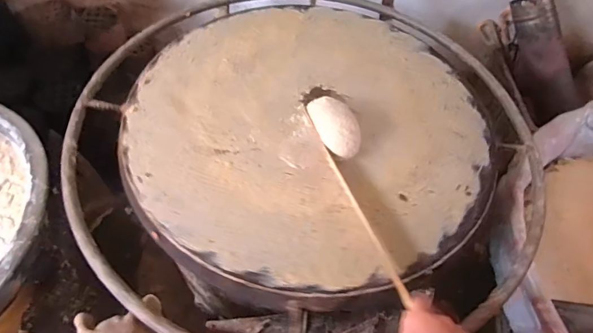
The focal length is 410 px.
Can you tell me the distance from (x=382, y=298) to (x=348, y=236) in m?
0.159

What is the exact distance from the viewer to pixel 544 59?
1131 millimetres

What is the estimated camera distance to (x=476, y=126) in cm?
74.4

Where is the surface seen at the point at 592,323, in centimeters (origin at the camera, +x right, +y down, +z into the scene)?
(54.4, 28.9, 75.2)

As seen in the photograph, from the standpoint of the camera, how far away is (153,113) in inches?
27.92

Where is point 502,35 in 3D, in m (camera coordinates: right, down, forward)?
(0.618, -0.391, 1.223)

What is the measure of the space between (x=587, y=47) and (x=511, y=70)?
0.283 meters

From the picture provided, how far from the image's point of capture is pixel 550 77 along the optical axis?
1.144 meters

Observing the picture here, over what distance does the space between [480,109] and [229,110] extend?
18.37 inches

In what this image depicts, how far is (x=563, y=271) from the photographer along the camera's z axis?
80.8 cm

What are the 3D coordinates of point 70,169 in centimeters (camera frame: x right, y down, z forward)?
(-36.0, 0.4, 65.1)

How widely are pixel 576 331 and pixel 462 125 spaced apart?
1.402 feet

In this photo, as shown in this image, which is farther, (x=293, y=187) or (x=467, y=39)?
(x=467, y=39)

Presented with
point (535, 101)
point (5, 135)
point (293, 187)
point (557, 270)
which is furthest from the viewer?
point (535, 101)

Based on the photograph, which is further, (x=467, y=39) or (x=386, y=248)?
(x=467, y=39)

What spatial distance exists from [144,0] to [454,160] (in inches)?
37.91

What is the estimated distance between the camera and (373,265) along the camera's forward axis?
572 mm

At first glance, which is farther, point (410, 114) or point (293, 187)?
point (410, 114)

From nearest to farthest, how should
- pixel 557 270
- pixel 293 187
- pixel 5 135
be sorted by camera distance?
pixel 293 187, pixel 5 135, pixel 557 270

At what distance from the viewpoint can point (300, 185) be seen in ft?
2.119

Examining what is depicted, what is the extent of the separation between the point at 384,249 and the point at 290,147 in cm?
22.4

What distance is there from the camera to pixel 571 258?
0.824 m

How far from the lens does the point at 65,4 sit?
112.4 centimetres
